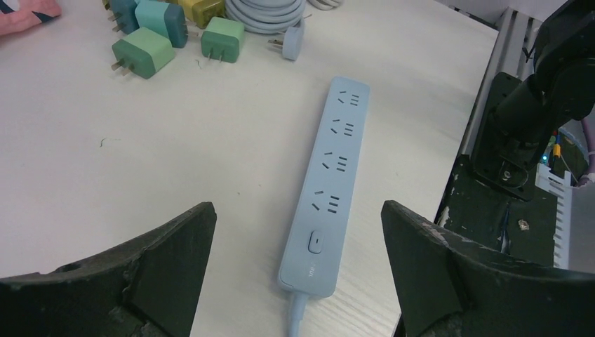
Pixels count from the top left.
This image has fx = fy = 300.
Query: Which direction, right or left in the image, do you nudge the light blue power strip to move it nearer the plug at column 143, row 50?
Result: left
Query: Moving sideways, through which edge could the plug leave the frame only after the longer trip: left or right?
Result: right
